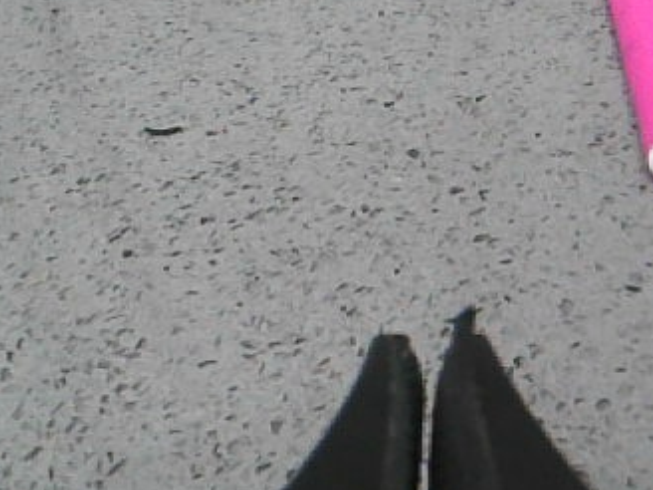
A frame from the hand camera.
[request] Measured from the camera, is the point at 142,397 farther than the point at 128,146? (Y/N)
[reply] N
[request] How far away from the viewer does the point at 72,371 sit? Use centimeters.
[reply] 19.8
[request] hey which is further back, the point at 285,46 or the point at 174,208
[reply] point at 285,46
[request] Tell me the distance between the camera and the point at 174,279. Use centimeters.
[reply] 21.1
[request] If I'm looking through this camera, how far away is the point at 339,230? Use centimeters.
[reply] 21.3
